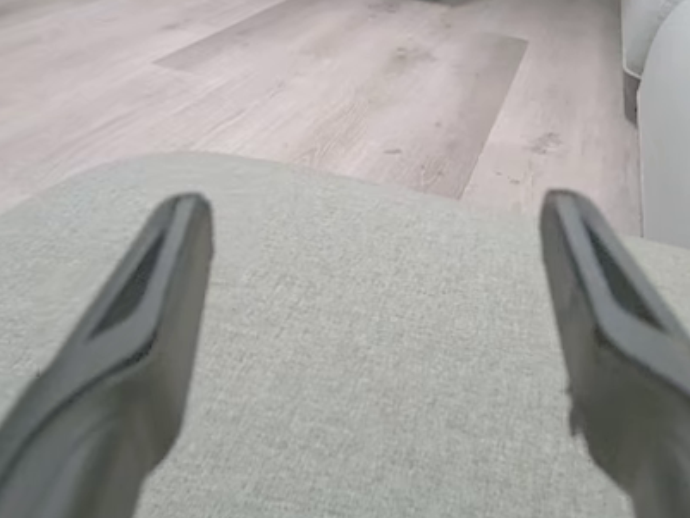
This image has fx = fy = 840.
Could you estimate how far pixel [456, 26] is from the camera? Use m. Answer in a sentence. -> The picture puts pixel [456, 26] at a depth of 2.38 metres.
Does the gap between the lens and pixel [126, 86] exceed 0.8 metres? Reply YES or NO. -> YES
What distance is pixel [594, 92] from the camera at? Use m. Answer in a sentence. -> Pixel [594, 92] appears at a camera distance of 2.00 metres.
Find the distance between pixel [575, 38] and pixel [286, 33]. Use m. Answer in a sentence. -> The actual distance between pixel [575, 38] and pixel [286, 33] is close to 0.91 metres.
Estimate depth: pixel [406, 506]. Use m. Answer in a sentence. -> Pixel [406, 506] appears at a camera distance of 0.27 metres.
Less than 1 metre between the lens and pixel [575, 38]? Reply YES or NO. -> NO
